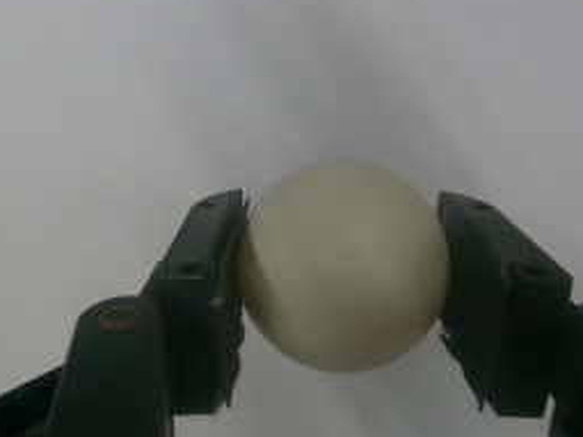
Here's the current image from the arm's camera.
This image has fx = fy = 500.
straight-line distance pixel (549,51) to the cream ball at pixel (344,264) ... 21.7 centimetres.
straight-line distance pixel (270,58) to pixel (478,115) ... 9.7 centimetres.
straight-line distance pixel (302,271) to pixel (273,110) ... 15.2 centimetres.
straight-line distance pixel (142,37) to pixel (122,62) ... 1.4 centimetres.
